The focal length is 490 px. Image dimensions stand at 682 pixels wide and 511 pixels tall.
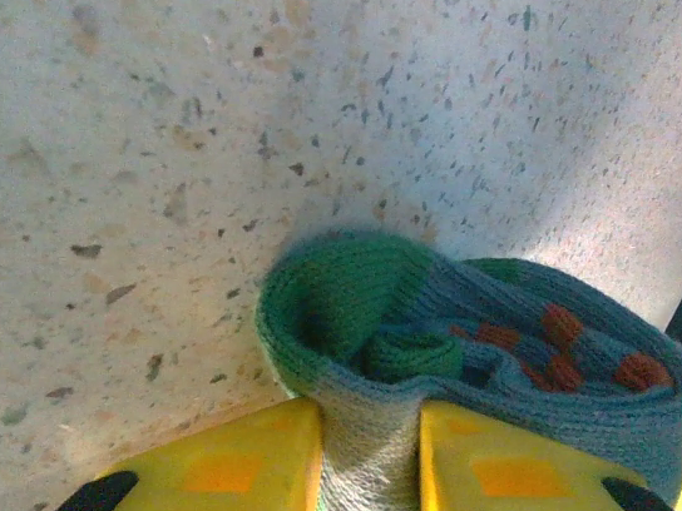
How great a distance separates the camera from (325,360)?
7.8cm

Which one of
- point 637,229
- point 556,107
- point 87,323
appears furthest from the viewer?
point 637,229

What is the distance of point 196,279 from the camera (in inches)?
2.76

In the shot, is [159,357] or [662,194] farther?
[662,194]

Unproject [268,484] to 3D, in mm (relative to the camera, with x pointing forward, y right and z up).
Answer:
(62, -9, -29)

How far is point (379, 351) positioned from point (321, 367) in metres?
0.016

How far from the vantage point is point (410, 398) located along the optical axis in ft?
0.258

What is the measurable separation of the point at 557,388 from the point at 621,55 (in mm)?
106

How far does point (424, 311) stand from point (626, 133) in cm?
12.6

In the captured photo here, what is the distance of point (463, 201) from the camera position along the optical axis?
112mm

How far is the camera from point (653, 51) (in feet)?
0.525

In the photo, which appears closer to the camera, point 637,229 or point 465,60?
point 465,60

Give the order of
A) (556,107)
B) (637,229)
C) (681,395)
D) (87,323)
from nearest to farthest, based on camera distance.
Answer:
(87,323), (681,395), (556,107), (637,229)

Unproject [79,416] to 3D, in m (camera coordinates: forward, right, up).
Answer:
(0.066, -0.035, -0.022)

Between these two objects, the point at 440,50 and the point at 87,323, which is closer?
the point at 87,323

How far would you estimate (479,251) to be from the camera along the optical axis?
0.424 feet

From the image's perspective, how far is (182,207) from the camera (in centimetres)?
6.4

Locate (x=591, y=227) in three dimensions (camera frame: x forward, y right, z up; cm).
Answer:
(19.0, 10.0, 1.1)

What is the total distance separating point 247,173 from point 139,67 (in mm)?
20

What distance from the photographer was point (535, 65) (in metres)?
0.110

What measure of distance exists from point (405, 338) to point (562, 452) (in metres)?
0.035

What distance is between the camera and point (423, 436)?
0.077 m

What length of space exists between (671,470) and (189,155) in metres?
0.096
